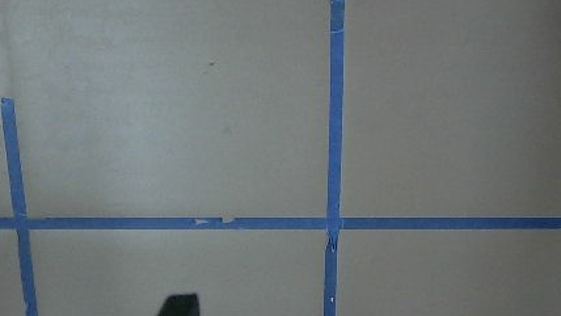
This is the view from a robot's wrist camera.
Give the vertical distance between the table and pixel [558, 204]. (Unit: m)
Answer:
Its height is 0.000 metres.
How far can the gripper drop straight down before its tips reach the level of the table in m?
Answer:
I'd estimate 0.302 metres.
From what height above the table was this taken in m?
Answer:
The camera is at 0.441 metres.
